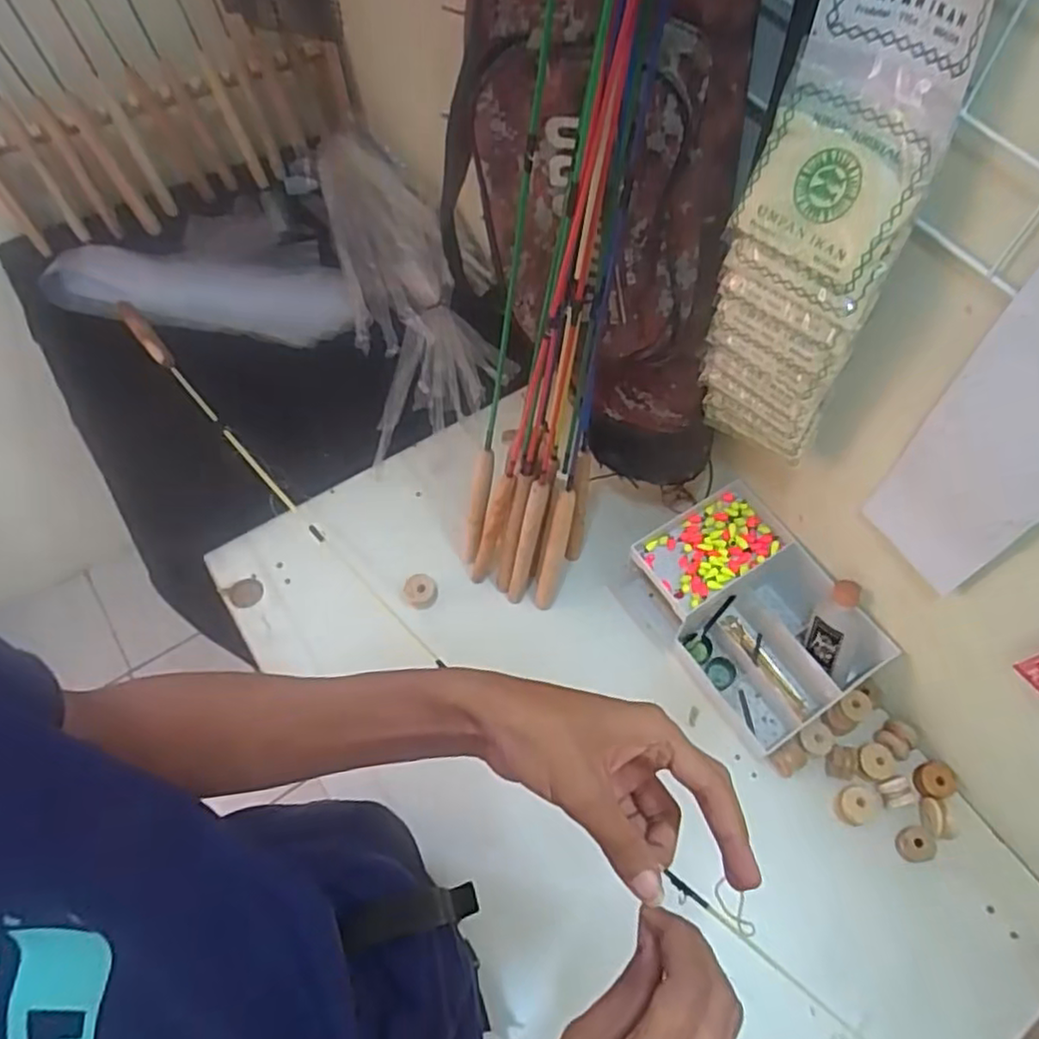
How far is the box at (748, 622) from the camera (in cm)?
69.0
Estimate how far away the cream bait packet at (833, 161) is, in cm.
38.3
